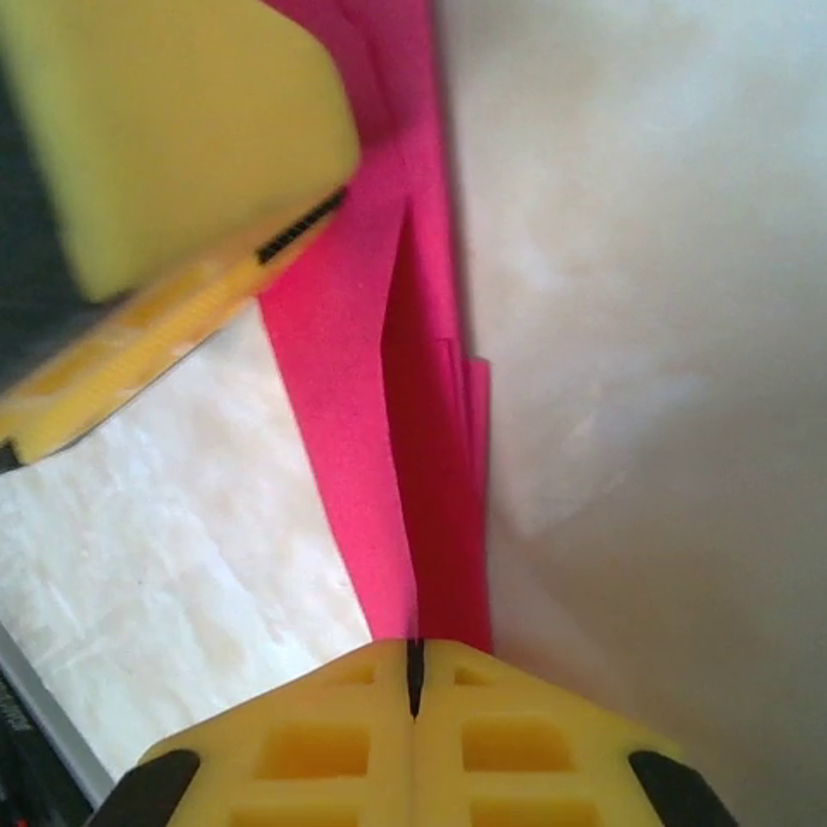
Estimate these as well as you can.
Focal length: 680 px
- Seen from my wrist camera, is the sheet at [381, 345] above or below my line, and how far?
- 3.9 cm up
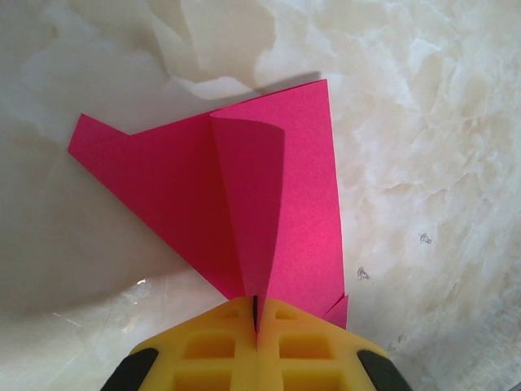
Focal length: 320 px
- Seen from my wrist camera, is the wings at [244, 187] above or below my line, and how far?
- 2.7 cm up
